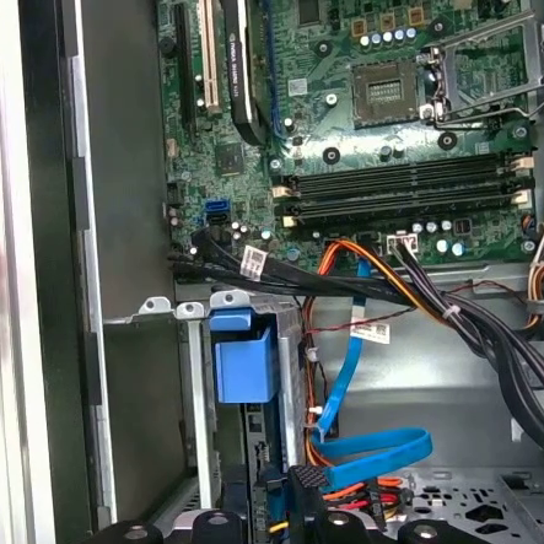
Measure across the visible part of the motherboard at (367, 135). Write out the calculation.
Actual size ≈ 25.1 cm
Endpoints: (165, 135), (534, 135)
Size in pixels = 534 − 165 = 369 px
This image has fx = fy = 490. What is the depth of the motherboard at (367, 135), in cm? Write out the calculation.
Distance = focal length × actual size / size in pixels = 490 × 25.1 / 369 = 33.3 cm
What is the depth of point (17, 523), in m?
0.420
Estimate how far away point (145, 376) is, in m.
0.306
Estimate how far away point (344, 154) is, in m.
0.336
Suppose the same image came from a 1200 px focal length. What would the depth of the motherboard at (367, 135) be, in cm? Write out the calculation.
Distance = focal length × actual size / size in pixels = 1200 × 25.1 / 369 = 81.6 cm
